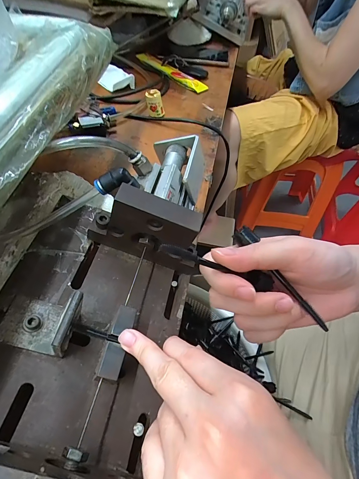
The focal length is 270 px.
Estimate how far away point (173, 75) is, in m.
0.577
